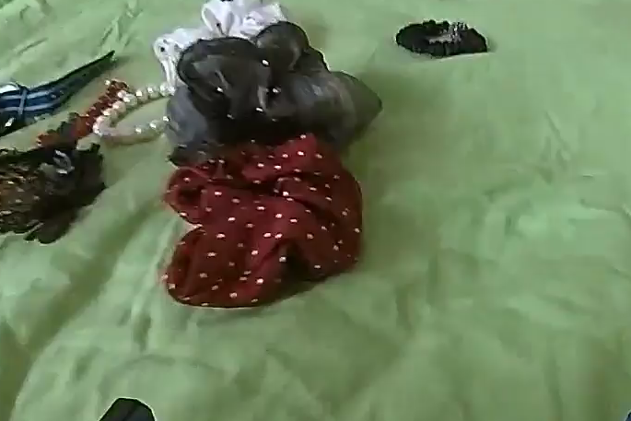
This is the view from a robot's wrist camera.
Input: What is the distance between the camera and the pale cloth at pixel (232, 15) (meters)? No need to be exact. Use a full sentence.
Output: The pale cloth at pixel (232, 15) is at a depth of 0.34 meters.
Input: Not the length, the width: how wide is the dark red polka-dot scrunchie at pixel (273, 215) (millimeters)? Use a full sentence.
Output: The real width of the dark red polka-dot scrunchie at pixel (273, 215) is roughly 68 millimeters.
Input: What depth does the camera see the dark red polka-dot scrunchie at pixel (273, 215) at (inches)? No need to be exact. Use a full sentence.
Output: The z-distance from the camera to the dark red polka-dot scrunchie at pixel (273, 215) is 8 inches.
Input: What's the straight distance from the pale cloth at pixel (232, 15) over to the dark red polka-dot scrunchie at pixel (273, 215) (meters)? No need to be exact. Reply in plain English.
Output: Straight-line distance, the pale cloth at pixel (232, 15) to the dark red polka-dot scrunchie at pixel (273, 215): 0.21 meters.
